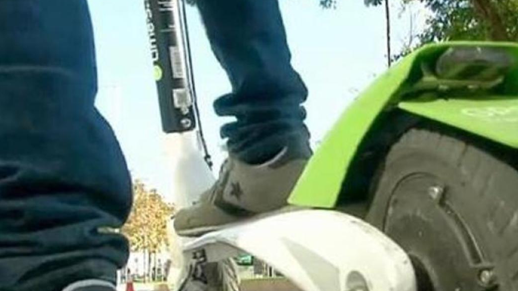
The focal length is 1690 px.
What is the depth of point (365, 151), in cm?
274.3
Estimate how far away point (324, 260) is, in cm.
274.9
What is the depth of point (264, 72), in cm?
312.4
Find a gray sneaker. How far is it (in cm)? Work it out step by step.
Position in the image: (241, 193)
Edges: (175, 228), (307, 158)
Size in the image = √((307 − 175)² + (228 − 158)²) = 149 px
Real size ≈ 27.6 cm
Depth = focal length × real size ÷ size in the image = 1690 × 27.6 ÷ 149 = 313.0 cm
